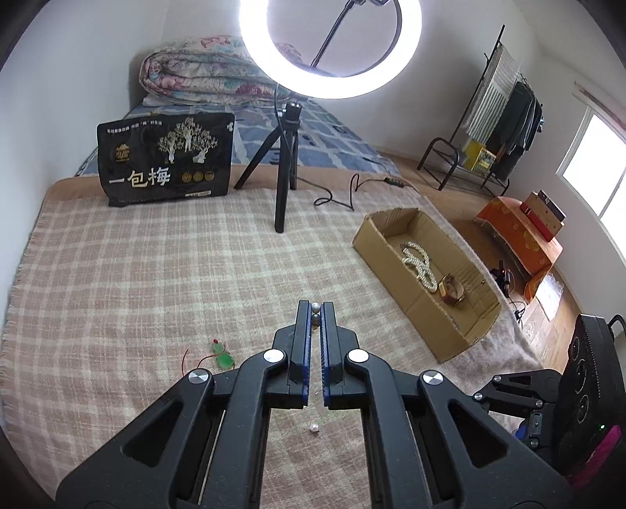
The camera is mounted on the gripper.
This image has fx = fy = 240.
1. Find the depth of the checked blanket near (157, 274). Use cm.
around 26.0 centimeters
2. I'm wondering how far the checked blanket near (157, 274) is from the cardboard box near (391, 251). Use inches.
around 12.5 inches
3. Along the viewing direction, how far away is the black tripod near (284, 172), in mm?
around 360 millimeters
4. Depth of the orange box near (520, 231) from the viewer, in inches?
around 47.8 inches
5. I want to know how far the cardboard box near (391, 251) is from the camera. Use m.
around 0.327 meters
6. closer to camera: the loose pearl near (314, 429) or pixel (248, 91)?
the loose pearl near (314, 429)
